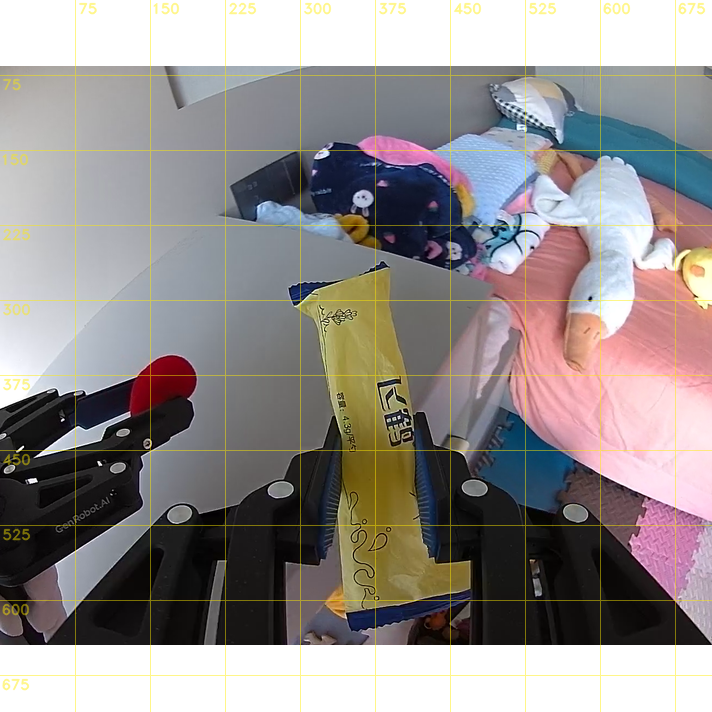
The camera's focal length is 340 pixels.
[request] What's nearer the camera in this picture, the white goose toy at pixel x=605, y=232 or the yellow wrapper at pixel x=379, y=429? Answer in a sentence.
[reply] Out of the white goose toy at pixel x=605, y=232 and the yellow wrapper at pixel x=379, y=429, closest to the camera is the yellow wrapper.
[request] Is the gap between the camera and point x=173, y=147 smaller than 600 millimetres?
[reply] yes
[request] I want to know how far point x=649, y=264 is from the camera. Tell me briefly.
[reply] In camera coordinates, point x=649, y=264 has a depth of 590 millimetres.
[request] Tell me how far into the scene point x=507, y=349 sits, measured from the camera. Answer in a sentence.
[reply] By my estimate, point x=507, y=349 is 616 millimetres from the camera.
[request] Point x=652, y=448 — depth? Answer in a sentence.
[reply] From where the picture was taken, point x=652, y=448 is about 532 millimetres away.
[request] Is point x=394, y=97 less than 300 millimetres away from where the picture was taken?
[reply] no
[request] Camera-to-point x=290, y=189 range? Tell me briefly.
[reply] In camera coordinates, point x=290, y=189 has a depth of 616 millimetres.
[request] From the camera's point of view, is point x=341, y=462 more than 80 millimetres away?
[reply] yes
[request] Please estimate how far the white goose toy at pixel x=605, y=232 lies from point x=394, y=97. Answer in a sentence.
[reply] The distance of the white goose toy at pixel x=605, y=232 from point x=394, y=97 is about 661 millimetres.
